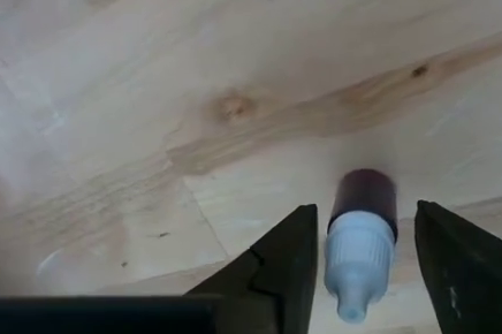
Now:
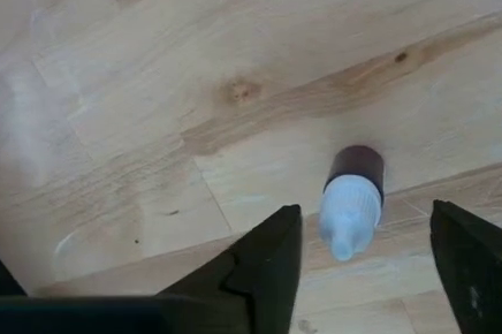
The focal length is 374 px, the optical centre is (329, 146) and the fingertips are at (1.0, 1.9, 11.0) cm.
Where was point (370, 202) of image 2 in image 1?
[382, 245]
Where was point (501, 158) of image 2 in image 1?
out of view
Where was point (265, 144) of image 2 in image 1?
[263, 165]
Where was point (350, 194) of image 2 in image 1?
[361, 237]
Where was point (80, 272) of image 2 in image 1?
[65, 293]
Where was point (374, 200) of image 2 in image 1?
[387, 242]
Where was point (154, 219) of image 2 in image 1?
[143, 241]
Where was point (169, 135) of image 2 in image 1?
[155, 154]
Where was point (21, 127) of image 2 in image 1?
out of view
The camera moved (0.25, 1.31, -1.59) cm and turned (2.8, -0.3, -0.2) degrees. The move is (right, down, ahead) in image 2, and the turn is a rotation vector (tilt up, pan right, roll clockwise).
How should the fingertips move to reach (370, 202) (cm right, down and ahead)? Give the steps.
Match in image 1: (382, 245)
Lens distortion: small
With the camera's turn undone = (382, 245) rotated by (-2.8, 0.3, 0.2) degrees = (384, 265)
Parallax in y = 265 - 202 = 63 px
Pixels from centre = 265 - 146 = 119 px
Depth = (focal length * move down - pixels from centre * move ahead) / parallax = (374 * 1.31 - 119 * (-1.59)) / 63 = (489.94 - (-189.21)) / 63 = 679.15 / 63 = 10.8 cm
Right of the camera = (x - centre x) * depth / focal length = (370 - 329) * 10.8 / 374 = 1.2 cm
Down from the camera = (y - centre y) * depth / focal length = (202 - 146) * 10.8 / 374 = 1.6 cm
From the fingertips = (right, down, depth) - fingertips = (1.2, 1.6, 10.8) - (1.0, 1.9, 11.0) = (0.2, -0.3, -0.2) cm
Between the fingers? yes
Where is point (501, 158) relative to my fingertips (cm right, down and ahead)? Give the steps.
Match in image 1: out of view, so can't triangulate
Depth by eye ≈ 12.6 cm
Right of the camera = (x - centre x) * depth / focal length = (501 - 329) * 12.6 / 374 = 5.8 cm
Down from the camera = (y - centre y) * depth / focal length = (158 - 146) * 12.6 / 374 = 0.4 cm
From the fingertips = (right, down, depth) - fingertips = (5.8, 0.4, 12.6) - (1.0, 1.9, 11.0) = (4.8, -1.5, 1.6) cm
Between the fingers? no
